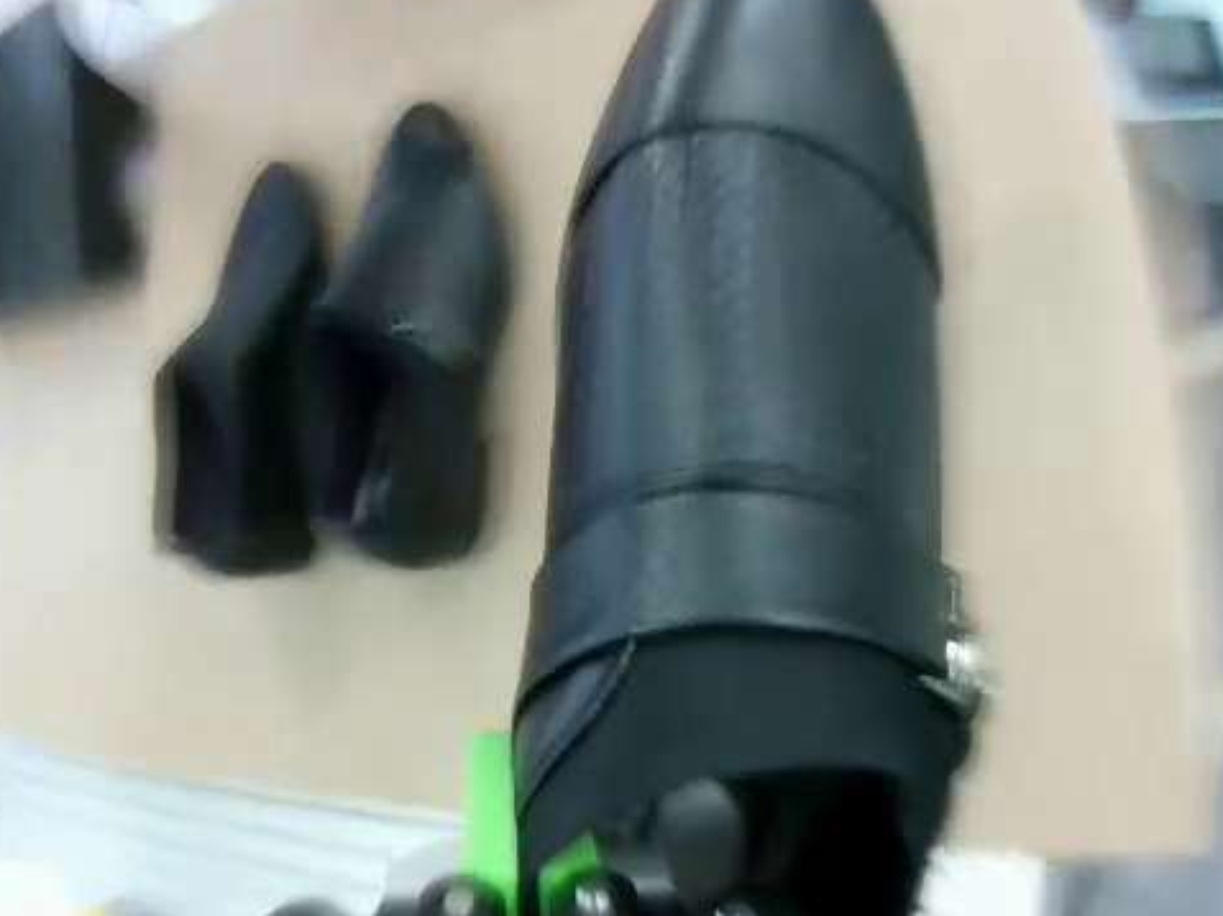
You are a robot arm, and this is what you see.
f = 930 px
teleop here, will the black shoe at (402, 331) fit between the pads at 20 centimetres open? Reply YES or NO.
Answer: YES
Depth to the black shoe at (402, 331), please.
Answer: 0.446 metres
